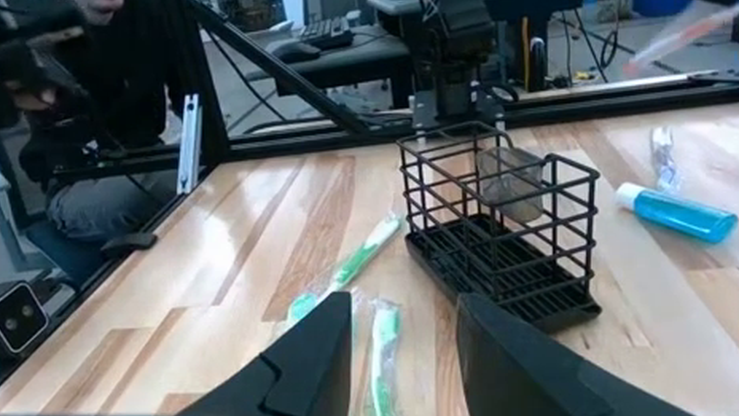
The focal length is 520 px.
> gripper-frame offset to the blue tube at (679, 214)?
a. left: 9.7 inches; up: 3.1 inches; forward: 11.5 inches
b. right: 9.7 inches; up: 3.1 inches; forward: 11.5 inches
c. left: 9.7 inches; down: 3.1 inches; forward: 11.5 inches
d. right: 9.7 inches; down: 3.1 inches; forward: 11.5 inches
d.
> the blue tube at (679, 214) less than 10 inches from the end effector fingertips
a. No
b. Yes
a.
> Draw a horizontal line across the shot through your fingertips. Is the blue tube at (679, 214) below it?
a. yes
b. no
b.
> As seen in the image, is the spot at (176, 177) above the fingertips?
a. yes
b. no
a.
